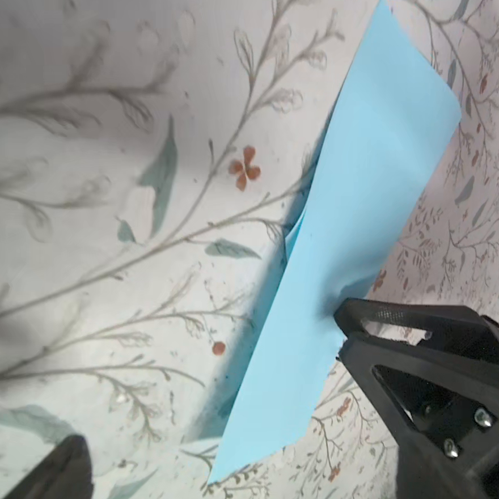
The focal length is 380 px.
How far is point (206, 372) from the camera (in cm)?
15.4
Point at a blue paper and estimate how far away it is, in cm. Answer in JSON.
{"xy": [395, 112], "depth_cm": 18.7}
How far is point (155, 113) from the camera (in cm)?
10.3
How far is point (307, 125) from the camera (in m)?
0.15
